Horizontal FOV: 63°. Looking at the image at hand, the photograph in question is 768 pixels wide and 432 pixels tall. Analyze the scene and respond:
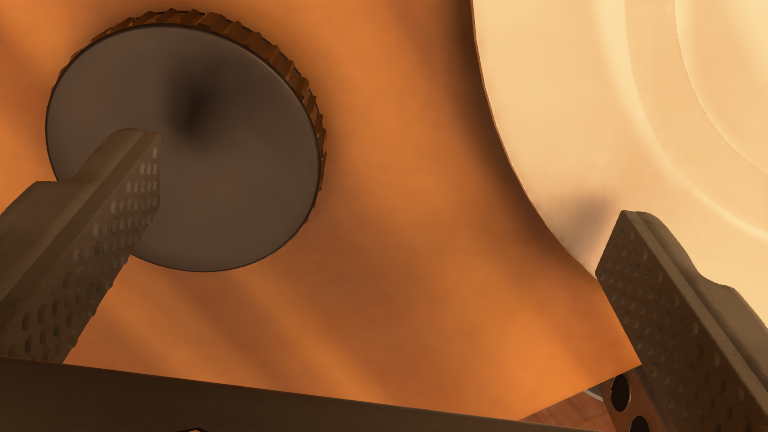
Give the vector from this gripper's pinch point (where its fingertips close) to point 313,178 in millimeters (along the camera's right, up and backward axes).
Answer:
(-21, 8, -15)

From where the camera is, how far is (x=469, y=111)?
0.573 ft

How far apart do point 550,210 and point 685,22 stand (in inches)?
2.30

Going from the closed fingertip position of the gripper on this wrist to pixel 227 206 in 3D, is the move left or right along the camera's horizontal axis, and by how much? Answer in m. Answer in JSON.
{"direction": "left", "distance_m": 0.045}

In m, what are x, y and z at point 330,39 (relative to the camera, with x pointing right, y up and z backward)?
(-0.014, 0.047, -0.164)

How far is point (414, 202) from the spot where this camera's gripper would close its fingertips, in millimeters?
37

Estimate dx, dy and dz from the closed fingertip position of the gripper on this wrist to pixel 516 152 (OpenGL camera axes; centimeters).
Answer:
(3.3, 1.5, -1.0)

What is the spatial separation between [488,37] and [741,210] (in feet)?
0.30

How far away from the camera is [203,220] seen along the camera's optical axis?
6.84 inches

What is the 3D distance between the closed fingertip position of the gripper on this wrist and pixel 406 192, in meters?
0.04

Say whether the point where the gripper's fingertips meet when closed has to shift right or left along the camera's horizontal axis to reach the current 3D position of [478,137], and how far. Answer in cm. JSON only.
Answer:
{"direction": "right", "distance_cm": 2.5}

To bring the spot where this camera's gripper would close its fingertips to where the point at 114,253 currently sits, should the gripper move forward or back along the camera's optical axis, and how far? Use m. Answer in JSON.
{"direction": "back", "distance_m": 0.030}

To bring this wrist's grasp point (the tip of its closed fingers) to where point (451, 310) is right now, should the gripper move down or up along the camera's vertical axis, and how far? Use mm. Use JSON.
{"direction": "down", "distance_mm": 34}

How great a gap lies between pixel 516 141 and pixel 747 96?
6.6cm

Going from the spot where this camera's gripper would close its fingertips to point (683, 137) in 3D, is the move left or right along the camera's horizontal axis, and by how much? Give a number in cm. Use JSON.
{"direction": "right", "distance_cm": 7.9}

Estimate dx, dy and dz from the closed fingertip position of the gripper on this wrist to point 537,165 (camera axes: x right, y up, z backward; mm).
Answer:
(39, 11, -12)

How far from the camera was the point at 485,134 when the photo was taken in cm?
17.8

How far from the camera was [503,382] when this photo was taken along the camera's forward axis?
0.23 m

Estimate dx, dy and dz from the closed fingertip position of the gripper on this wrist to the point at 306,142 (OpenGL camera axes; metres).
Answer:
(-0.022, 0.017, -0.010)

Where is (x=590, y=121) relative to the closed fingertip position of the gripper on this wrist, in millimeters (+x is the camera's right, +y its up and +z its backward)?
(51, 22, -7)
